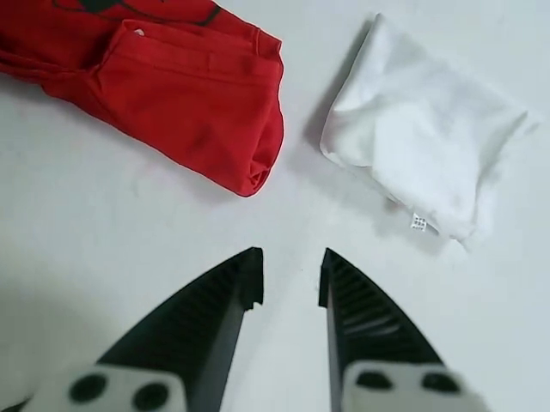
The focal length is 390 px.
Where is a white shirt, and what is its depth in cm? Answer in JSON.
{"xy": [425, 130], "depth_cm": 31.9}
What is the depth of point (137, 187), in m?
0.270
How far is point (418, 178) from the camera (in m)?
0.301
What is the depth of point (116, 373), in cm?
7.6
